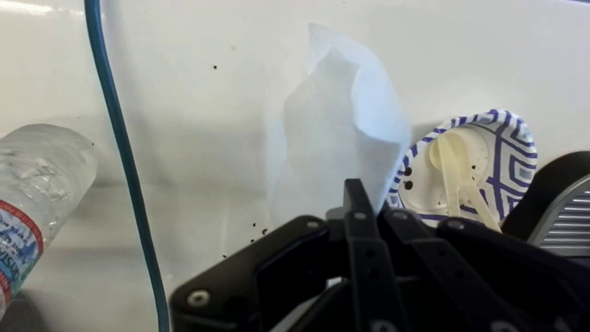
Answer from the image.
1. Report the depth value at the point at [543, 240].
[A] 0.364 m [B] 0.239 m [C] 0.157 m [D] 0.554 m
[A] 0.364 m
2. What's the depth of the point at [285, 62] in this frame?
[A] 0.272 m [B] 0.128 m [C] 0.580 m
[A] 0.272 m
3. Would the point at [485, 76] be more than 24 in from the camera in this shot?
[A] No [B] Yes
[A] No
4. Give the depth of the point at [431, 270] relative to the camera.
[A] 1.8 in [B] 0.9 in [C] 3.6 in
[C] 3.6 in
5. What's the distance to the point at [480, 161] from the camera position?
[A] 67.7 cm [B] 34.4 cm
[B] 34.4 cm
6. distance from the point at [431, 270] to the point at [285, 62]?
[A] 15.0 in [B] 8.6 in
[B] 8.6 in
